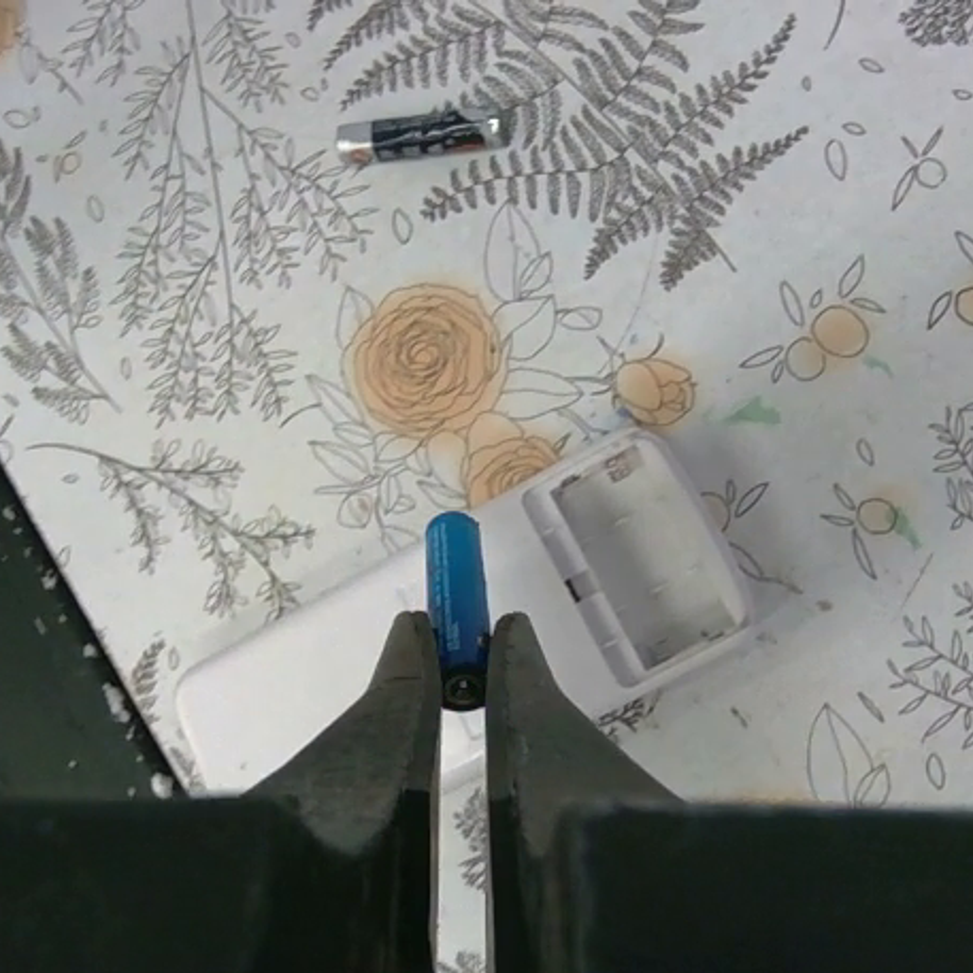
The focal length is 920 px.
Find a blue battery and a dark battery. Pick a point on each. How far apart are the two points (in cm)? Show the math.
Blue battery: at (456, 580), depth ≈ 15.3 cm
Dark battery: at (418, 139), depth ≈ 22.8 cm
Difference in the image plane ≈ 10.5 cm
Depth difference = 22.8 − 15.3 = 7.5 cm
Straight-line distance = √(difference in the image plane² + depth difference²) = √(10.5² + 7.5²) = 12.9 cm
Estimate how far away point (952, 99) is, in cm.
20.9
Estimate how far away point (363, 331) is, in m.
0.236
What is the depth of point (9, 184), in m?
0.262
